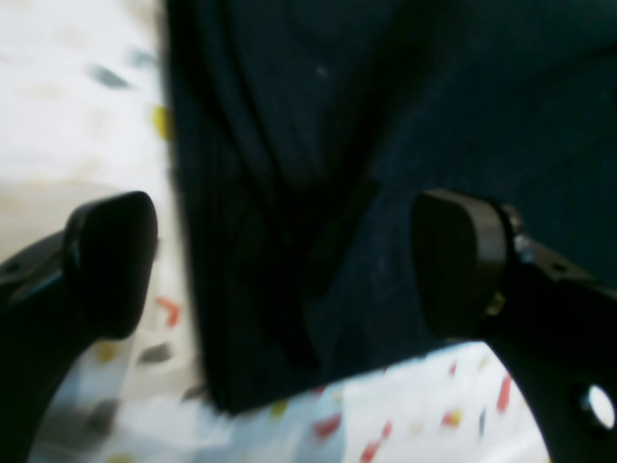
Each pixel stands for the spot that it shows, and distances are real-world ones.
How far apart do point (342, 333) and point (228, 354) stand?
48 millimetres

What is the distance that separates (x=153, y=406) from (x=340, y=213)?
0.100 meters

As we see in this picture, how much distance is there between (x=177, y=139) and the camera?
12.3cm

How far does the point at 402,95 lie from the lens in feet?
0.516

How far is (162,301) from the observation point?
12.1 centimetres

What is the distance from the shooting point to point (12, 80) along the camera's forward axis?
105 millimetres

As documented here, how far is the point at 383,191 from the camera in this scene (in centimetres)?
15.3

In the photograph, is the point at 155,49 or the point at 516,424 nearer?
the point at 155,49

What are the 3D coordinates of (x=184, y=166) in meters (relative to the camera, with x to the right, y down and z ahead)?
(-0.045, -0.023, 0.124)

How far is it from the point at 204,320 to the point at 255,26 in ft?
0.370

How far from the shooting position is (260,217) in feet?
0.441

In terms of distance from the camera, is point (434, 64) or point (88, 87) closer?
point (88, 87)

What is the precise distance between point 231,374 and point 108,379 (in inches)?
1.65

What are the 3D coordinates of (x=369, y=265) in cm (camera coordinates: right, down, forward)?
(2.6, 1.5, 15.0)

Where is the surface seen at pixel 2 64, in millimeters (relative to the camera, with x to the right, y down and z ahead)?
(-96, -52, 104)

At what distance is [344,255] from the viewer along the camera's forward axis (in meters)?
0.145

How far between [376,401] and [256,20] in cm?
16.4

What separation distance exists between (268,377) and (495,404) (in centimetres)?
12.0

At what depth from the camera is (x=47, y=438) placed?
0.354 ft

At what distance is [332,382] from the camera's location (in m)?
0.145
